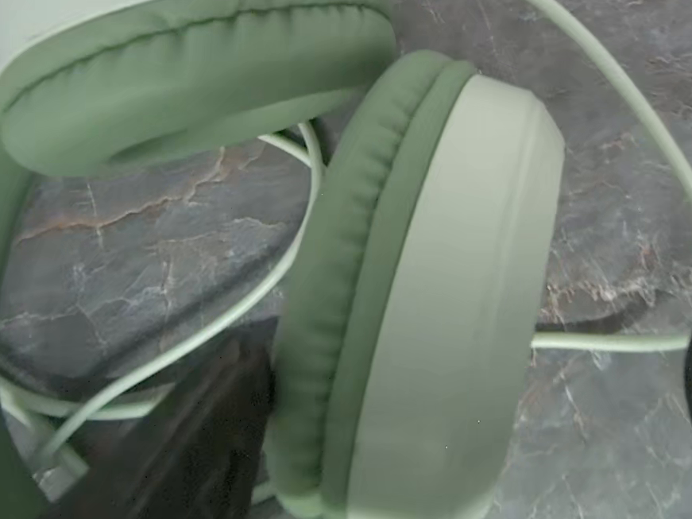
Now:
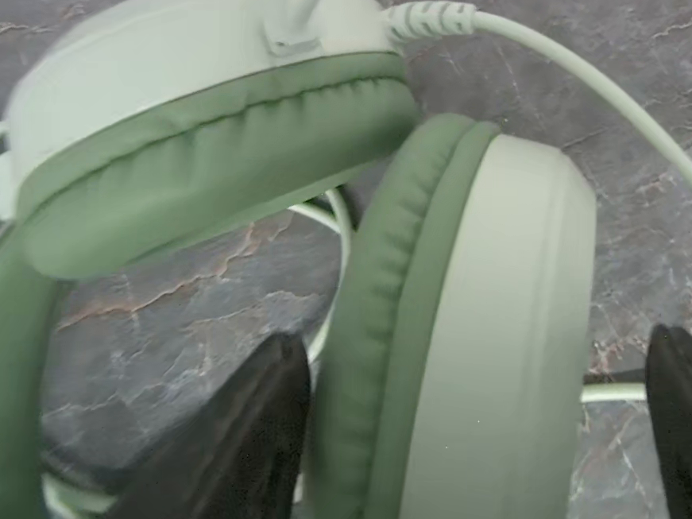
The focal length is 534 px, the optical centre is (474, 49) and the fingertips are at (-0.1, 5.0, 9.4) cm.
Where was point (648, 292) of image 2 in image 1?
[602, 242]
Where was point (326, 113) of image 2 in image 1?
[312, 30]
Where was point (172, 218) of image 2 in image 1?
[158, 113]
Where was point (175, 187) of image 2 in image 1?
[163, 81]
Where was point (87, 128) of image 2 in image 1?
[77, 16]
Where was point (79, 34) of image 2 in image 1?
out of view
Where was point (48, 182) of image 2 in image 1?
[32, 67]
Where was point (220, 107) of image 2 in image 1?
[211, 9]
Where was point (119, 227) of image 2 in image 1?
[101, 117]
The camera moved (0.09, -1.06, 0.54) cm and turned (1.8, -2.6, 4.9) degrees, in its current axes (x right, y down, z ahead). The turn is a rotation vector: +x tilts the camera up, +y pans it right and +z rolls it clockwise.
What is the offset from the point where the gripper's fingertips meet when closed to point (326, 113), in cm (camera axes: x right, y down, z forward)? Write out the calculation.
In image 1: (312, 30)
Lens distortion: small, but non-square pixels can throw off triangulation
Depth ≈ 11.7 cm
Right of the camera = (x − centre x) × depth ÷ focal length = (326 − 474) × 11.7 ÷ 534 = -3.2 cm
Down from the camera = (y − centre y) × depth ÷ focal length = (113 − 49) × 11.7 ÷ 534 = 1.4 cm
Offset = (right, down, depth) − fingertips = (-3.2, 1.4, 11.7) − (-0.1, 5.0, 9.4) = (-3.1, -3.6, 2.3) cm
Between the fingers? no
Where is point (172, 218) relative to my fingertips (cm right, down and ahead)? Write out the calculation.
In image 1: (158, 113)
Lens distortion: small, but non-square pixels can throw off triangulation
Depth ≈ 10.7 cm
Right of the camera ≈ -6.1 cm
Down from the camera ≈ 3.2 cm
Offset = (right, down, depth) − fingertips = (-6.1, 3.2, 10.7) − (-0.1, 5.0, 9.4) = (-6.0, -1.8, 1.3) cm
Between the fingers? no
